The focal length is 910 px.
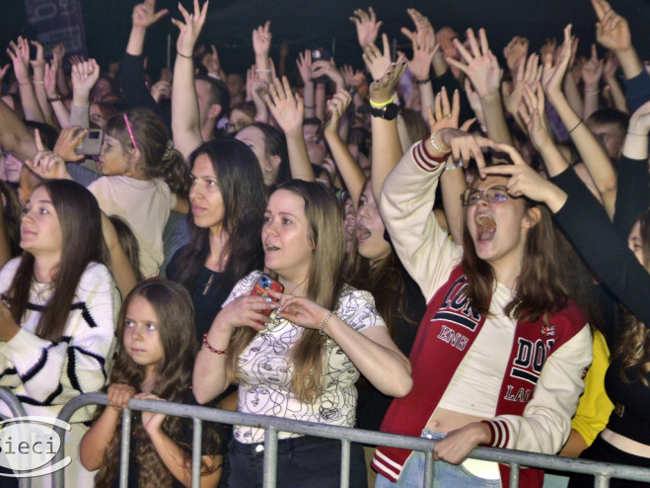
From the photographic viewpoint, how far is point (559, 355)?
8.72ft

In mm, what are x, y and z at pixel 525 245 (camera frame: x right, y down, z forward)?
(630, 5, 2853)

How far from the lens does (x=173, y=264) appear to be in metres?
3.88

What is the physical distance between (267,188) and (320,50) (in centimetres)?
167

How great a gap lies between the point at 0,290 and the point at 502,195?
1980 millimetres

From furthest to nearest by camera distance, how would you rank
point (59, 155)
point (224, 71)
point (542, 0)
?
point (224, 71) > point (542, 0) > point (59, 155)

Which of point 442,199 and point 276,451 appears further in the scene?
point 442,199

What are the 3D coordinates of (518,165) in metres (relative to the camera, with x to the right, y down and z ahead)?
(0.57, -0.23, 2.68)

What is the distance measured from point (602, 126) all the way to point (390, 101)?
4.05ft

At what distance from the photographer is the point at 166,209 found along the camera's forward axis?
4.15 meters

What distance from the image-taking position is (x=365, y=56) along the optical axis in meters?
3.82

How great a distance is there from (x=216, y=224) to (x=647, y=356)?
1798 millimetres

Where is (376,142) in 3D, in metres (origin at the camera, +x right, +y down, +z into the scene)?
(0.18, -0.36, 3.22)

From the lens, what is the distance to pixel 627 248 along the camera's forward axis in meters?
2.58

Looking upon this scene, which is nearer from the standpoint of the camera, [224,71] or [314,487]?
[314,487]

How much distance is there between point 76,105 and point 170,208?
0.90 m

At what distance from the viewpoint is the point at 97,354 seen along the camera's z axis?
3353mm

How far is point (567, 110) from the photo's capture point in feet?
10.6

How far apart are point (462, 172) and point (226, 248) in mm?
1024

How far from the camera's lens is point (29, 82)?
204 inches

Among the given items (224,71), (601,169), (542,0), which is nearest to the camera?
(601,169)

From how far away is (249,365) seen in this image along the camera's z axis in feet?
9.41

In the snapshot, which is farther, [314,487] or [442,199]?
[442,199]
